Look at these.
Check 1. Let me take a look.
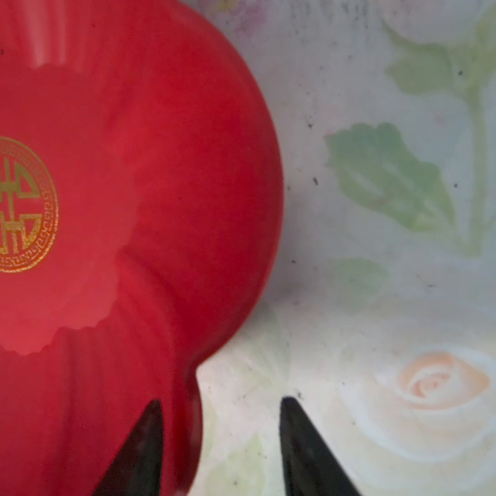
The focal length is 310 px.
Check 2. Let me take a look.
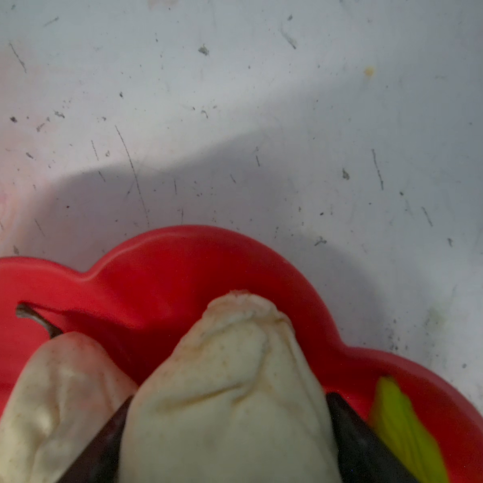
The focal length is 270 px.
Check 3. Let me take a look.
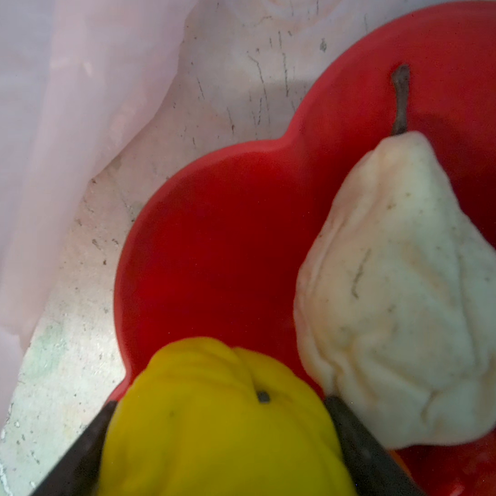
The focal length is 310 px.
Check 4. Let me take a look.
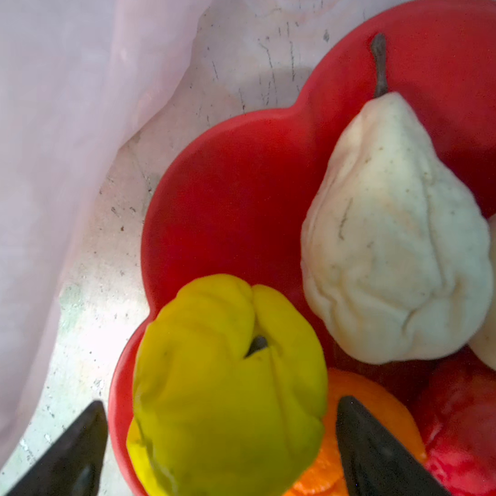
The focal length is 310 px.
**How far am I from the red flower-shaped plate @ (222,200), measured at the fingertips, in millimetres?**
It's 71 mm.

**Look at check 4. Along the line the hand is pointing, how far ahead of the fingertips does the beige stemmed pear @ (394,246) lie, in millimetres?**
Close to 20 mm.

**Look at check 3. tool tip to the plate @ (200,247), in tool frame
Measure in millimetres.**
Estimate: 6 mm to the left, 34 mm up and 36 mm forward.

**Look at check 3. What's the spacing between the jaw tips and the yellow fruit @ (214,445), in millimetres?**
About 31 mm straight-line.

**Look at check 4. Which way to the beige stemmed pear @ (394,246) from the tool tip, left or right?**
That's right.

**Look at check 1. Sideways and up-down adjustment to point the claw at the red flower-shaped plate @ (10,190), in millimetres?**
Translate 90 mm to the left and 44 mm up.

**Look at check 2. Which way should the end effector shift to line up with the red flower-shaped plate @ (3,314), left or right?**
For the red flower-shaped plate @ (3,314), it's left.

